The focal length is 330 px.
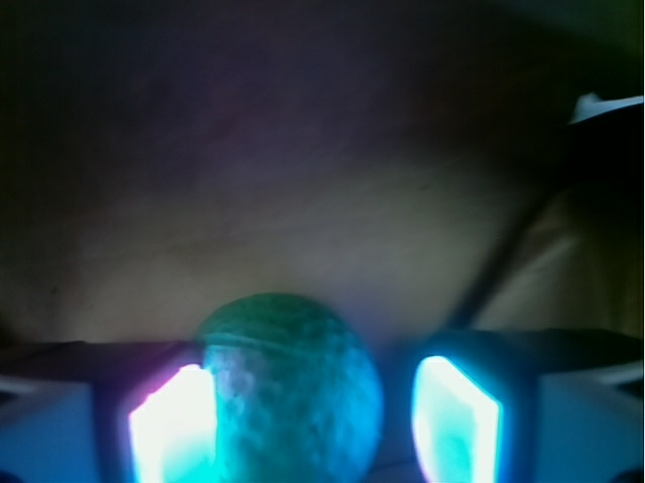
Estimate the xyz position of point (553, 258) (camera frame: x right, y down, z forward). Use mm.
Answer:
(67, 3, 86)

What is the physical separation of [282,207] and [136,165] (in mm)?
35

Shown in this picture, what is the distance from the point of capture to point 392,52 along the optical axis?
3.09 inches

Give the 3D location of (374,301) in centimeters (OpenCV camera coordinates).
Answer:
(1.7, 1.4, 8.2)

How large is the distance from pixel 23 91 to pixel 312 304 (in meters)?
0.086

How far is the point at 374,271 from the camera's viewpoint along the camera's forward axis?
8.3 cm

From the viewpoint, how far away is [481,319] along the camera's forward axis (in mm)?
84

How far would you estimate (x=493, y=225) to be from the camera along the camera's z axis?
8.5 centimetres

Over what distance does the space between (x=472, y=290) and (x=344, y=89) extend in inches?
2.35

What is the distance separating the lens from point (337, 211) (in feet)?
0.266

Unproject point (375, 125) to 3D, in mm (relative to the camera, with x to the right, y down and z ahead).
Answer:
(17, -29, 80)

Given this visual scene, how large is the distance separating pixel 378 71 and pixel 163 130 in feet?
0.174

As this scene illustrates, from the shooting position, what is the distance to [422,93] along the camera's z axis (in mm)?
80

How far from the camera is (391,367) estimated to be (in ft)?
0.270

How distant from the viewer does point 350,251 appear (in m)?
0.082

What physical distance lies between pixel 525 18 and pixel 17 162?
13.1 cm

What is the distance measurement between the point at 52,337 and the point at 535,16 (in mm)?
144

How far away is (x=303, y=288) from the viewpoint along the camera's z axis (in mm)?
82
